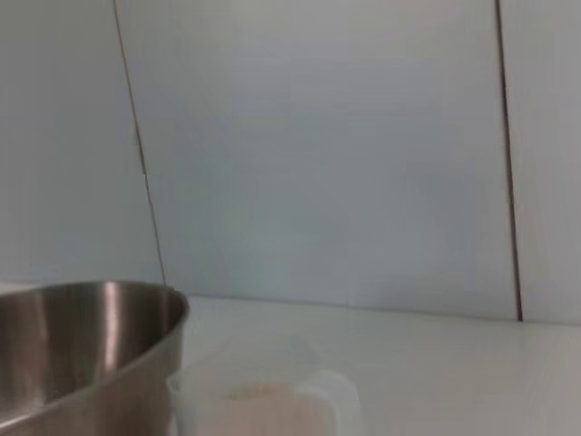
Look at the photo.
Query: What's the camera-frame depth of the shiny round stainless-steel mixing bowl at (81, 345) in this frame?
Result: 14.9 in
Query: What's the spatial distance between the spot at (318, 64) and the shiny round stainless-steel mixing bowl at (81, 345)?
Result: 12.5 in
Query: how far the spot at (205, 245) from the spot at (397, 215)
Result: 9.2 in
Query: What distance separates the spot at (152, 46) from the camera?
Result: 23.8 in
